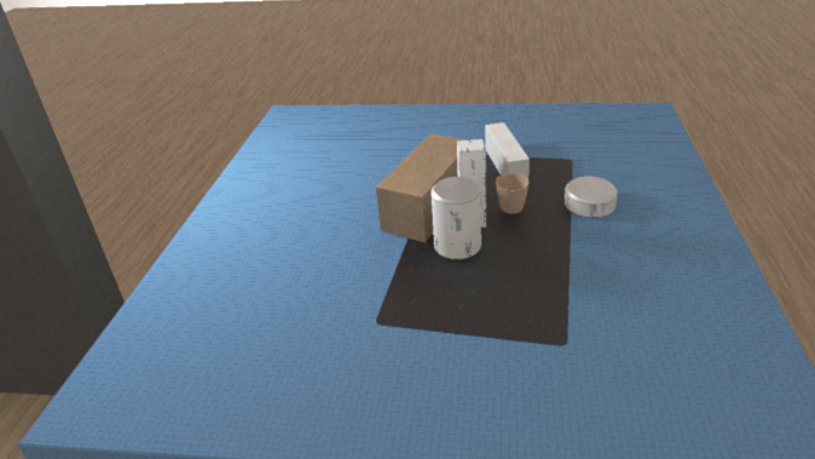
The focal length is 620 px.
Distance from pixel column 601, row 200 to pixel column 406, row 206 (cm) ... 32.0
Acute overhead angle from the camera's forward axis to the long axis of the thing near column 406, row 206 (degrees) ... 31
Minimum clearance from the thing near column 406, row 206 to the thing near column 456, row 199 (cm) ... 1.5
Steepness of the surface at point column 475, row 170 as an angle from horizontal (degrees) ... 90
